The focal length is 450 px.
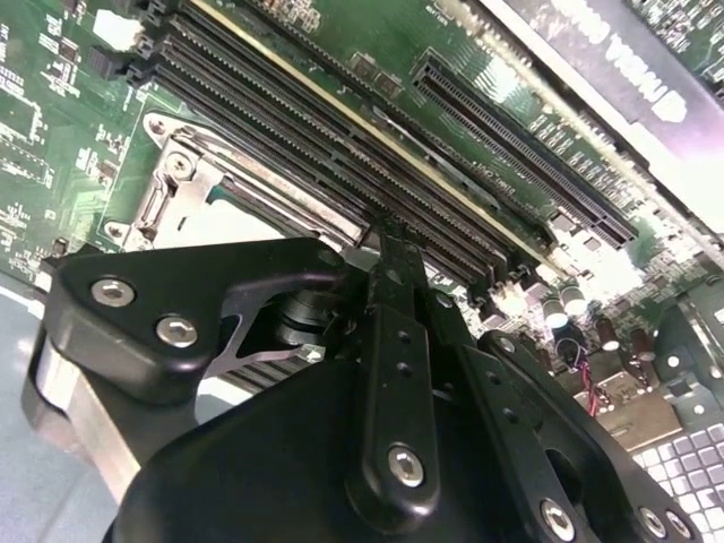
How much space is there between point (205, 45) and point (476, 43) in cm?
7.8

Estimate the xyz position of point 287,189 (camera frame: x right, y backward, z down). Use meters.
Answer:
(-0.025, -0.158, -0.028)

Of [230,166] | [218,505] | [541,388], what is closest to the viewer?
[218,505]

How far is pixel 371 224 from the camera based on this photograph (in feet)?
0.52

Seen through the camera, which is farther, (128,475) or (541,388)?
(541,388)

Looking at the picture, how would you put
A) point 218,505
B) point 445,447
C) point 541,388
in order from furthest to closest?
point 541,388
point 445,447
point 218,505

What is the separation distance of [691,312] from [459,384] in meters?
0.12

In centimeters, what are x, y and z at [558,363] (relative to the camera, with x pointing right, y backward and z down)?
(8.6, -19.3, 4.1)

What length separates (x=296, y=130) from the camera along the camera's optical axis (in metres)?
0.14

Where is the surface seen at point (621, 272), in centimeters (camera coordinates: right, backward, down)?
(9.7, -16.5, 0.1)

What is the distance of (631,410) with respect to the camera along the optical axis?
0.18 meters

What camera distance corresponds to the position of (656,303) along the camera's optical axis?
0.17m

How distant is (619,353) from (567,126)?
3.92 inches

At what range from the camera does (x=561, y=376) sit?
0.20m

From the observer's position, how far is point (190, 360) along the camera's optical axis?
6.7 cm

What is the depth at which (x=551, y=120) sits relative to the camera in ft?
0.44

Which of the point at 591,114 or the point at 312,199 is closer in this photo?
the point at 591,114

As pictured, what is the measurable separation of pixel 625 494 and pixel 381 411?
0.05 metres

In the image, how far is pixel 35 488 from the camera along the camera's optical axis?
0.557 ft

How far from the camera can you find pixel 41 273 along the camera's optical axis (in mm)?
189

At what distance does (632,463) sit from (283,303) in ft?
0.27

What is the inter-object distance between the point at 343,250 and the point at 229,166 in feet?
0.16

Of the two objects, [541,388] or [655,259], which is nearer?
[541,388]
